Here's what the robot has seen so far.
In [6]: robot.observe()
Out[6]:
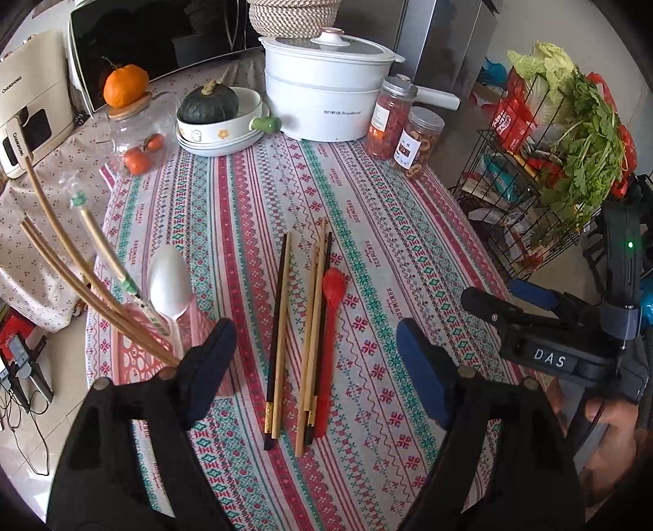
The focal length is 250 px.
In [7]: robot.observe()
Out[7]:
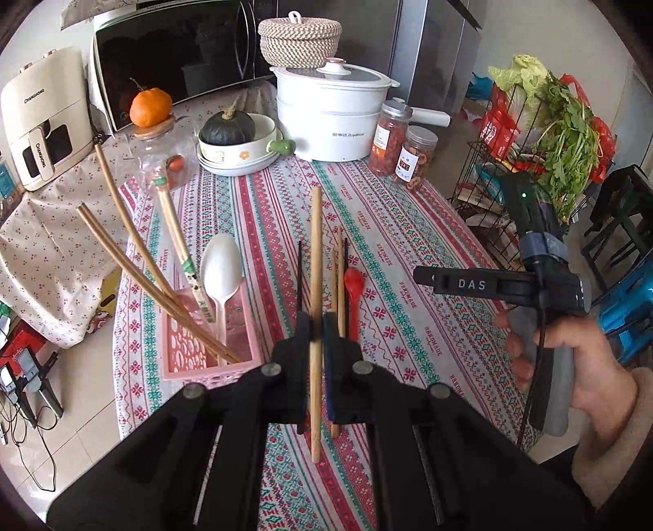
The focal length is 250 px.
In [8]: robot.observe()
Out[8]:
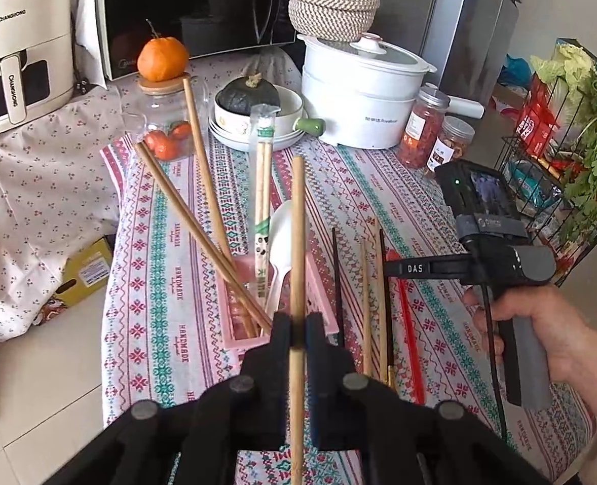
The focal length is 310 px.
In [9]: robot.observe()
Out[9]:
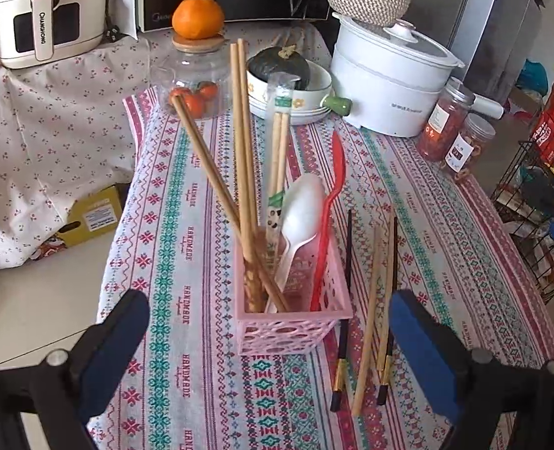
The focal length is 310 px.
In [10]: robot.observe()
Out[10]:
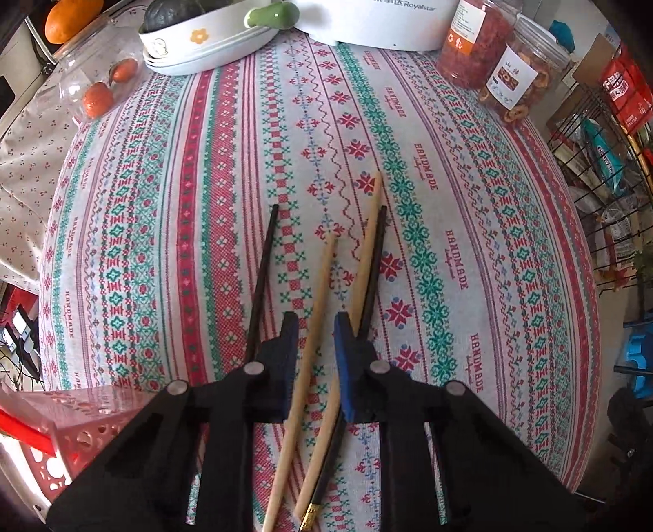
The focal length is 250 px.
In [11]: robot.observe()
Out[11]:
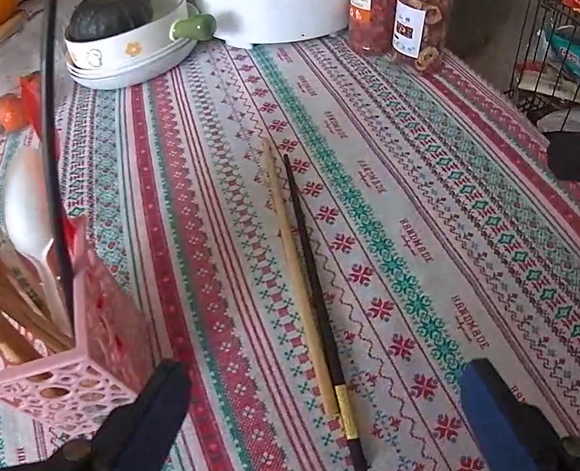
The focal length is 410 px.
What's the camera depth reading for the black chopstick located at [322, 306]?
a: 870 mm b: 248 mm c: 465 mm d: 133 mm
b: 248 mm
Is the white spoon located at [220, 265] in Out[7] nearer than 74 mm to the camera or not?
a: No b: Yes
a: No
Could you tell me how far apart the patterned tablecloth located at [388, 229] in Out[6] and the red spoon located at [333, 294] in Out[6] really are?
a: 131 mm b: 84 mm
a: 131 mm
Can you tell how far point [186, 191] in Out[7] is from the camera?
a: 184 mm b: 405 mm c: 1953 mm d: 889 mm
b: 405 mm
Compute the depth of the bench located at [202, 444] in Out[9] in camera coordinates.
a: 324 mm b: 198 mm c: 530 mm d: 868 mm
b: 198 mm
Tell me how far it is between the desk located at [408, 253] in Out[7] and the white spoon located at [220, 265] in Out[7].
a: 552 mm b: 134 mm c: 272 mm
c: 272 mm
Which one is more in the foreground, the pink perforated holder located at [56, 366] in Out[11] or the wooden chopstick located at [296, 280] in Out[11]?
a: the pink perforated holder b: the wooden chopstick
a: the pink perforated holder
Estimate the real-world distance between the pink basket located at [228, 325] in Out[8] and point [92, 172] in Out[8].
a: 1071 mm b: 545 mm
b: 545 mm
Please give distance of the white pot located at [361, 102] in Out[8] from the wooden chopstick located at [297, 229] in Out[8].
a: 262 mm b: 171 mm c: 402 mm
c: 402 mm
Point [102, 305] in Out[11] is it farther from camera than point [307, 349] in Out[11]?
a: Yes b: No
b: No
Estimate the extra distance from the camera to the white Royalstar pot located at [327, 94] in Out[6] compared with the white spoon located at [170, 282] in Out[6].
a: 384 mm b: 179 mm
b: 179 mm
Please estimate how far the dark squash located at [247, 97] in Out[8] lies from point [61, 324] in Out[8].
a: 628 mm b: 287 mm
a: 628 mm
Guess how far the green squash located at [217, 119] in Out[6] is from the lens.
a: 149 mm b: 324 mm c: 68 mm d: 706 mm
b: 324 mm
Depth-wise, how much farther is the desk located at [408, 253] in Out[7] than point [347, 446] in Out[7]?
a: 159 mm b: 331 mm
a: 159 mm
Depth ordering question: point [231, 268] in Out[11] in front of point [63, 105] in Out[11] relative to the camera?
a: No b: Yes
b: Yes
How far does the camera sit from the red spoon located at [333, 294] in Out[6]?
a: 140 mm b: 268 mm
b: 268 mm
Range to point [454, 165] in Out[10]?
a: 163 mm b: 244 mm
a: 163 mm
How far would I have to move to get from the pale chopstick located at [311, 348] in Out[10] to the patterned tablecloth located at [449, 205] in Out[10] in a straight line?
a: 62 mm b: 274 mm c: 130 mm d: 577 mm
c: 130 mm
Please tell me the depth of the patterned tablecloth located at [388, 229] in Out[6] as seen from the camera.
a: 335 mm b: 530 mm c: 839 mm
a: 335 mm
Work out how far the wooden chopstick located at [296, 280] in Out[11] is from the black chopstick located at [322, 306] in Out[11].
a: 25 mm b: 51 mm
a: 25 mm
